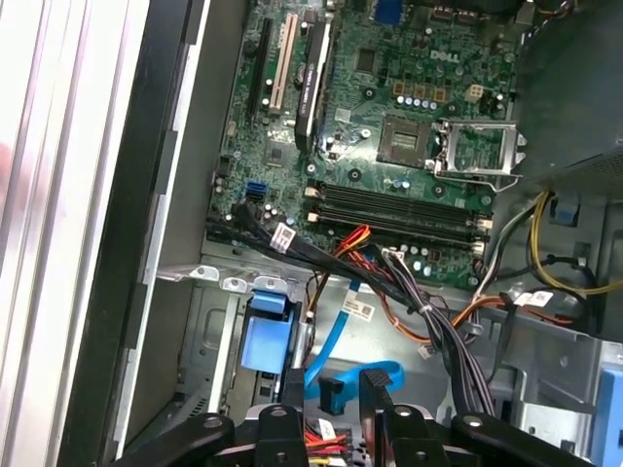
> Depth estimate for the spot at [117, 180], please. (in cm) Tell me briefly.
It's about 18.2 cm away.
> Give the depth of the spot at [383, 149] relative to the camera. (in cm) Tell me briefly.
Roughly 34.0 cm from the viewpoint.
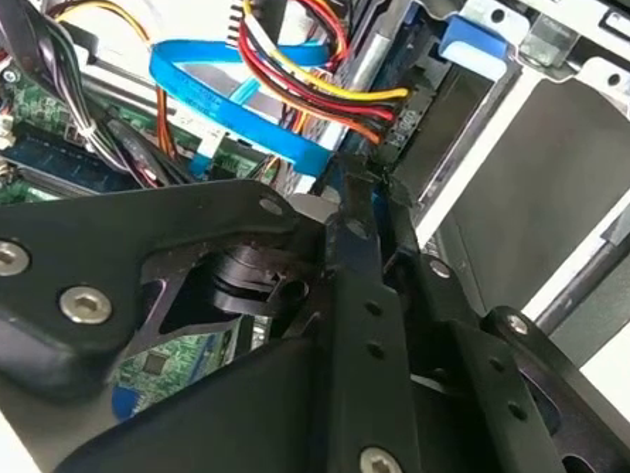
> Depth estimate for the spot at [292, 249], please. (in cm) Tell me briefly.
It's about 11.1 cm away.
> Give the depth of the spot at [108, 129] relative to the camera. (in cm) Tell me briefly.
Roughly 24.7 cm from the viewpoint.
